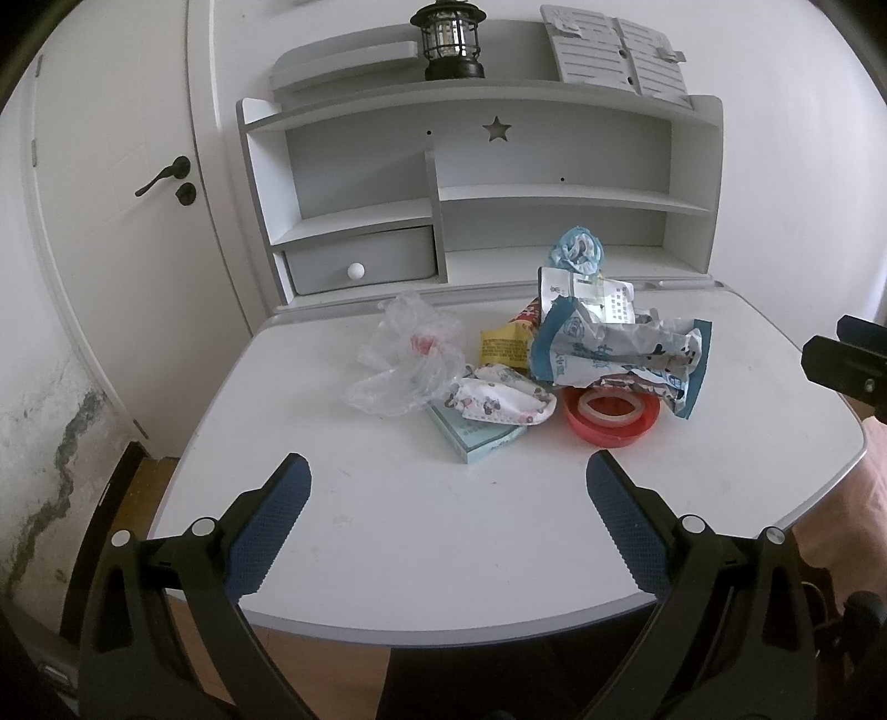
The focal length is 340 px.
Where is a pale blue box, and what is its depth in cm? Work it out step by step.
Location: (476, 440)
Edge pixels: (463, 463), (476, 421)
Size in pixels = sqrt((476 - 463)^2 + (463 - 421)^2) = 44 px
Actual size ≈ 3.4 cm
Depth = focal length * actual size / size in pixels = 340 * 3.4 / 44 = 26.3 cm
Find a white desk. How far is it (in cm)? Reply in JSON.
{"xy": [416, 525], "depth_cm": 20.5}
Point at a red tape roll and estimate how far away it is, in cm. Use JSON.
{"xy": [612, 413], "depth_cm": 25.4}
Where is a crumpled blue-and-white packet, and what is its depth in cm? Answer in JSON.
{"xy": [616, 348], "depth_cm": 24.1}
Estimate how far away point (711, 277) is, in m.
0.472
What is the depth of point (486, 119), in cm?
46.5
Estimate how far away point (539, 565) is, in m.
0.173
